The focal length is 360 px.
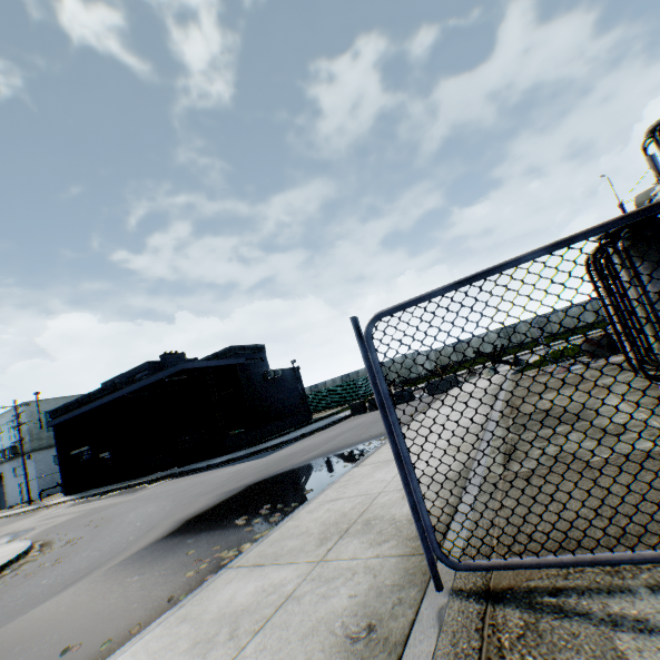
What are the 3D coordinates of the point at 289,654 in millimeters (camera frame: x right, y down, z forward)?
(-277, 2293, 2500)

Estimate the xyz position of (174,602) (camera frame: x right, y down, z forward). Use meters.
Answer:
(-1.89, 3.34, 4.37)

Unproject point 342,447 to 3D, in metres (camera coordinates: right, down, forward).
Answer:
(0.44, 4.04, 12.05)

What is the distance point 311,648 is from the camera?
2499 mm

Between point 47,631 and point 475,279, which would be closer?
point 475,279

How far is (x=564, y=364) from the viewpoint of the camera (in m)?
14.3

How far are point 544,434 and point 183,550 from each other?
6.51m

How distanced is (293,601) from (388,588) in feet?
2.96

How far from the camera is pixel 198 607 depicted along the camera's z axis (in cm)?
362

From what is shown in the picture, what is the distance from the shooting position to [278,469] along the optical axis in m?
11.8

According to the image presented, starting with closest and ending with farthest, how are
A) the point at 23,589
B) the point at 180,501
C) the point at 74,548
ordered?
the point at 23,589, the point at 74,548, the point at 180,501

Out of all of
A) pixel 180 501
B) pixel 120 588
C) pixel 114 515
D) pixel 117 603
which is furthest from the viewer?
pixel 114 515

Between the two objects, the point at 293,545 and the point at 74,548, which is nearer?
the point at 293,545

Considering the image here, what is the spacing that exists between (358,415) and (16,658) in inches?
762

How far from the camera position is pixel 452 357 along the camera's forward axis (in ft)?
166

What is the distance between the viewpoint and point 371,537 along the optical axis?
3.98 meters

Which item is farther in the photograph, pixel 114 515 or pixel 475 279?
pixel 114 515

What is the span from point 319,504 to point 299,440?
13519 millimetres

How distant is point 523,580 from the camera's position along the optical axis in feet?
8.20

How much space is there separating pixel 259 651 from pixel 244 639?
280mm

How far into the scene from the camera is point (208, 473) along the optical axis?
16.6 m

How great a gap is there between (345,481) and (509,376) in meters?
12.4

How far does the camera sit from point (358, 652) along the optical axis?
231 centimetres
